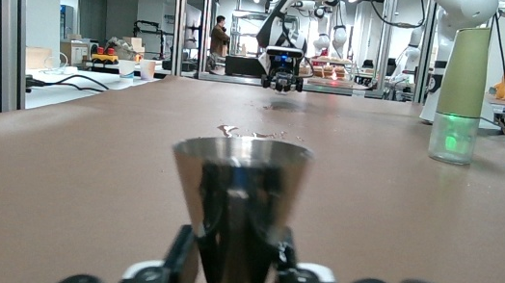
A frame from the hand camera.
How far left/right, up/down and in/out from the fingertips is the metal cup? Right 5 millimetres, up 50 millimetres, back 56 millimetres
